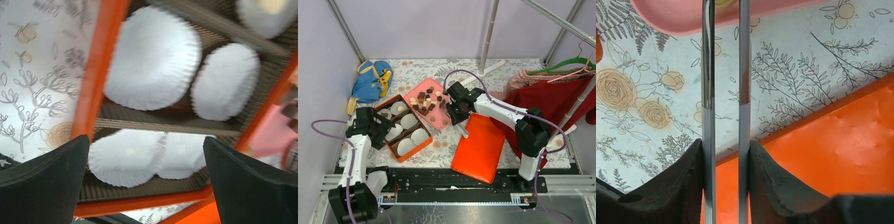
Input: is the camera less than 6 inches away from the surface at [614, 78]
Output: no
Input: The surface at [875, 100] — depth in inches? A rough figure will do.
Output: 8 inches
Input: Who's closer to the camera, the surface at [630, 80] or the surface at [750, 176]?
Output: the surface at [750, 176]
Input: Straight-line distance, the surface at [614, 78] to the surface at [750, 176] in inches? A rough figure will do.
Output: 7 inches
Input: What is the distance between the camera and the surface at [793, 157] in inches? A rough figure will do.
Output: 9 inches
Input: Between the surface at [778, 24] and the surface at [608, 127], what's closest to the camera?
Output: the surface at [778, 24]
